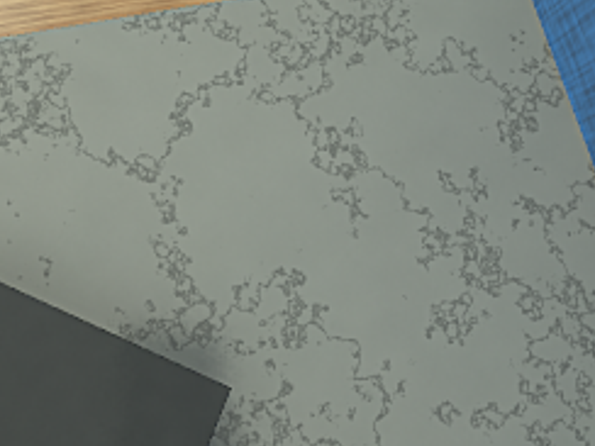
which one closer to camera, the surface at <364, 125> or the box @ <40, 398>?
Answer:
The box @ <40, 398>
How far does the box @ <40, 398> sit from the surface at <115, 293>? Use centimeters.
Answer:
About 7.0 centimeters
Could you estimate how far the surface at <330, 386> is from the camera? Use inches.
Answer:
About 17.0 inches
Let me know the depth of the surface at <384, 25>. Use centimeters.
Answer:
About 47.9 centimeters
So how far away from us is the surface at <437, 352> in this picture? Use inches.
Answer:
About 17.7 inches
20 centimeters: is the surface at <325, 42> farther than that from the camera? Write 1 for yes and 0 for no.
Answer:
1
